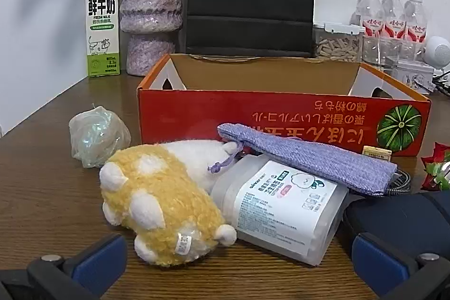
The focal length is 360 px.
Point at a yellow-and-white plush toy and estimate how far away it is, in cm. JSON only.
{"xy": [163, 206], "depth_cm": 19.9}
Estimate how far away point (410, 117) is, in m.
0.38
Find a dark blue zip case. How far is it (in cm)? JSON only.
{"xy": [424, 220], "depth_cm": 22.6}
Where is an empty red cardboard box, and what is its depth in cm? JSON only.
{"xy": [281, 111], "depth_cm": 36.2}
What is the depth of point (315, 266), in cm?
22.9
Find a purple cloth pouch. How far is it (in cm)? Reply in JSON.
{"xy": [305, 154], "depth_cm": 26.4}
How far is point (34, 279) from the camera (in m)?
0.08
